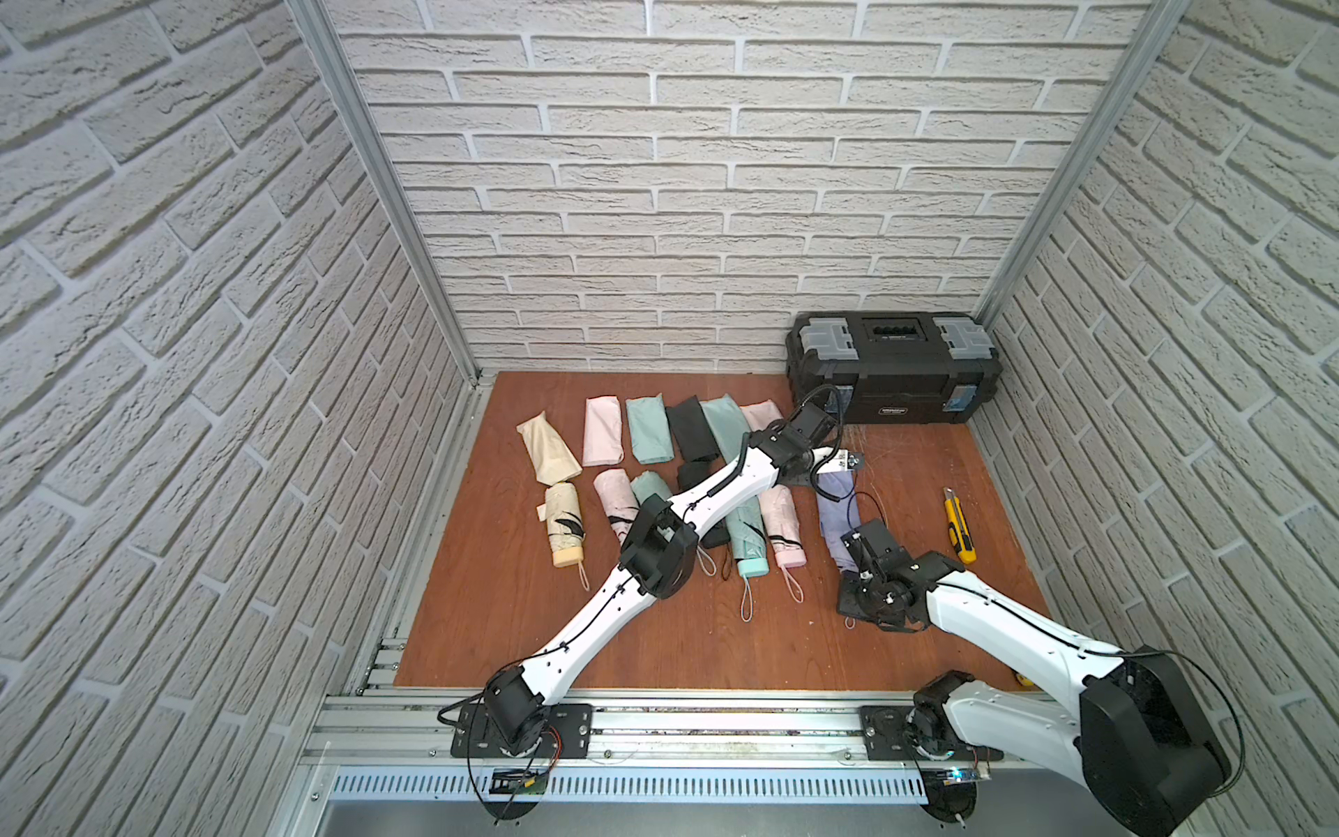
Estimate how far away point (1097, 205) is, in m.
0.839
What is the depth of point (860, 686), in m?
0.803
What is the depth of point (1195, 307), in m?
0.665
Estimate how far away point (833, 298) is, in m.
1.119
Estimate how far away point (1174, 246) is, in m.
0.696
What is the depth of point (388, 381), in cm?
92.6
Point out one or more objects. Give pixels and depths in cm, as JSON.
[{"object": "beige umbrella sleeve", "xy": [551, 460], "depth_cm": 104.0}, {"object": "beige folded umbrella", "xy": [560, 512], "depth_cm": 94.7}, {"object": "small mint green sleeve", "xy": [731, 426], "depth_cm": 112.1}, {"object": "black umbrella sleeve", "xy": [692, 435], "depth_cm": 109.8}, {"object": "mint green sleeved umbrella", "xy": [648, 425], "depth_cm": 111.7}, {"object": "black plastic toolbox", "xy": [920, 367], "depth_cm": 102.0}]
